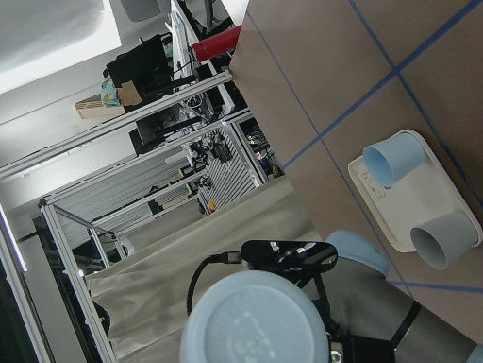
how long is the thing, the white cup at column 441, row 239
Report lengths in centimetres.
~9.8 cm.

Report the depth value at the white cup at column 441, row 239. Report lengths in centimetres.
~67.9 cm.

